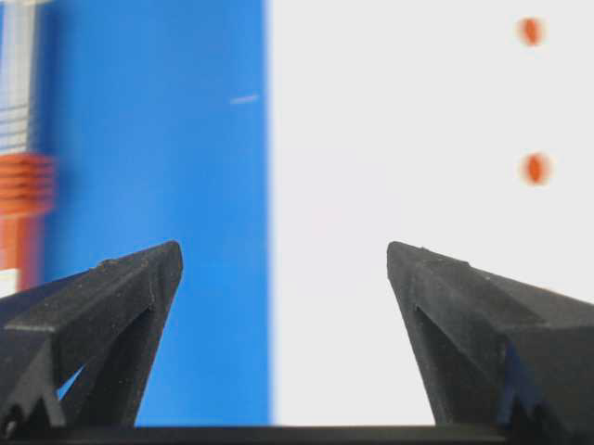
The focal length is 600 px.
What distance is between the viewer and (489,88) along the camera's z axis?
27.5 cm

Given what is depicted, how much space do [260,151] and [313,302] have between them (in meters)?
0.071

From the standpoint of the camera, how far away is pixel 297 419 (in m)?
0.260

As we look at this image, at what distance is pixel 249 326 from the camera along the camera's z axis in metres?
0.262

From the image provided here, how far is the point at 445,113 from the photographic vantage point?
27.5 centimetres

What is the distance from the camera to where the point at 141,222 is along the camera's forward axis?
25.8 cm

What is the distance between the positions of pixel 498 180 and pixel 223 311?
0.136m

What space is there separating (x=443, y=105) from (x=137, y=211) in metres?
0.145

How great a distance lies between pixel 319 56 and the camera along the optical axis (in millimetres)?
273

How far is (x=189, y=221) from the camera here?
0.260m

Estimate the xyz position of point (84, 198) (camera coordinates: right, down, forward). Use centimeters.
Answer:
(-8.9, -1.4, 25.6)

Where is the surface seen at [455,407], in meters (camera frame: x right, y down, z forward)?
(0.033, 0.036, 0.123)

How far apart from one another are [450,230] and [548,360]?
19.7 centimetres

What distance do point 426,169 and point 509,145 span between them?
0.039 m

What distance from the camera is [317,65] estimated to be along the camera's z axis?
272 mm

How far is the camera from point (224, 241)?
0.262 meters

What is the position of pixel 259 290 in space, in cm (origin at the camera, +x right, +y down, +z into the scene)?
(-1.5, 2.6, 26.3)

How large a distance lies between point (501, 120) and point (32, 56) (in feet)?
0.683
